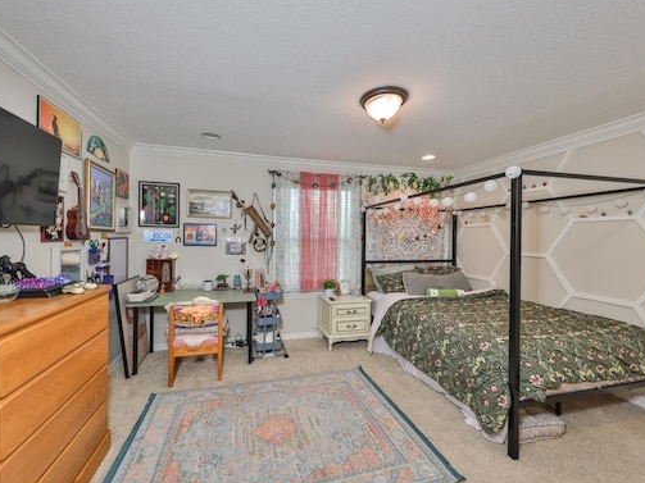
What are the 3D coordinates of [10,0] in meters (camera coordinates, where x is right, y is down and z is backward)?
(-1.44, -1.11, -1.21)

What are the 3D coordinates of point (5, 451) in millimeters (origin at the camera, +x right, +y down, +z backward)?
(-1174, 774, -1009)

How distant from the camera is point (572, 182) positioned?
3028 mm

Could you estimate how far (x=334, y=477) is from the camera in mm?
1700

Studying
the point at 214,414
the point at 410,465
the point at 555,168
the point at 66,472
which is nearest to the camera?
the point at 66,472

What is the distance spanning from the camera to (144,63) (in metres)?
1.67

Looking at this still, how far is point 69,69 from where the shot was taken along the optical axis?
5.69 ft

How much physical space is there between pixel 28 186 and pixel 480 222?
4.66m

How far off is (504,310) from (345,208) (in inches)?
86.6

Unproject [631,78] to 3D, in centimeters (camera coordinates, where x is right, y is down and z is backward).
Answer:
(202, -108, -193)

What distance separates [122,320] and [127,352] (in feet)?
1.05

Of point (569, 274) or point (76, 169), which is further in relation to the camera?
point (569, 274)

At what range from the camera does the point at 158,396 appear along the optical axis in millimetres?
2420

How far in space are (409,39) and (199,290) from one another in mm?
3216

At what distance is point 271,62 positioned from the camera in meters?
1.66

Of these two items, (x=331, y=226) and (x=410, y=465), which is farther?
(x=331, y=226)

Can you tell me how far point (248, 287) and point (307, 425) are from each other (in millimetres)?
1770

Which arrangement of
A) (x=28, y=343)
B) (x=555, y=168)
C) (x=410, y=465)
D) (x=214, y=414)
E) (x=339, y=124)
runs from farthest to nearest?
(x=555, y=168) → (x=339, y=124) → (x=214, y=414) → (x=410, y=465) → (x=28, y=343)

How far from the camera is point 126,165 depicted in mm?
3147

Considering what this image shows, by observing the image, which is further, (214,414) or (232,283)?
(232,283)

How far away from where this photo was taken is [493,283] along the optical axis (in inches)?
154

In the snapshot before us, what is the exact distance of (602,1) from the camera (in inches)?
50.7

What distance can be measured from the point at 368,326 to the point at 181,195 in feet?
9.42
